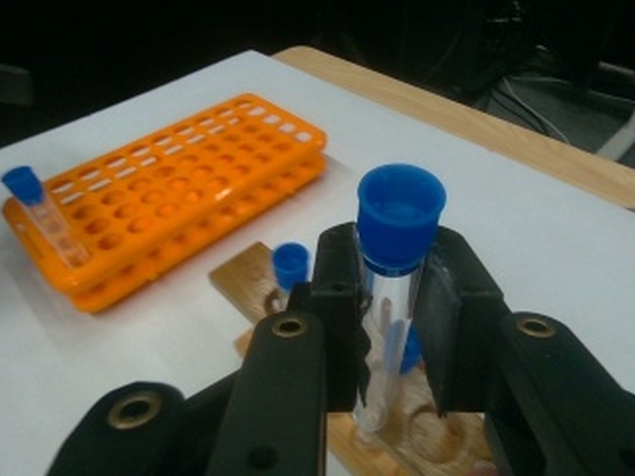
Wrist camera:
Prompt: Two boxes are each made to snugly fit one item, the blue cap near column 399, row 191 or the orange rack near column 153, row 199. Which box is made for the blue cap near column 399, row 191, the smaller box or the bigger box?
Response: The smaller box.

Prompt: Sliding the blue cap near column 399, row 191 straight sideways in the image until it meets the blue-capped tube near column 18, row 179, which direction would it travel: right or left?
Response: Left.

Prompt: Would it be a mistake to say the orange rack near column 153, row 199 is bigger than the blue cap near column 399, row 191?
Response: No.

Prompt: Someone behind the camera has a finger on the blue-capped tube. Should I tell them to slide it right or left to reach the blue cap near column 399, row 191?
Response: Right.

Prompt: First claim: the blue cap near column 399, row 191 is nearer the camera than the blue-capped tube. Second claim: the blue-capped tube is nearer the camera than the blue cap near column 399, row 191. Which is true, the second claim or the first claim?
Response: The first claim.

